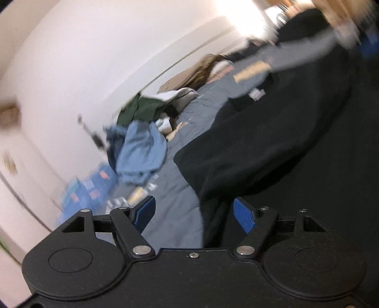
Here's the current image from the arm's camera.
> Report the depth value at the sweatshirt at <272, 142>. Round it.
26 cm
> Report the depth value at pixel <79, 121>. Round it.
161 cm
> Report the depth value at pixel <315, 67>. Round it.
27 cm
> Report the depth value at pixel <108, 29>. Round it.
130 cm
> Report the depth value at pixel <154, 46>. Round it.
146 cm
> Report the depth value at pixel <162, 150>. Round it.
59 cm
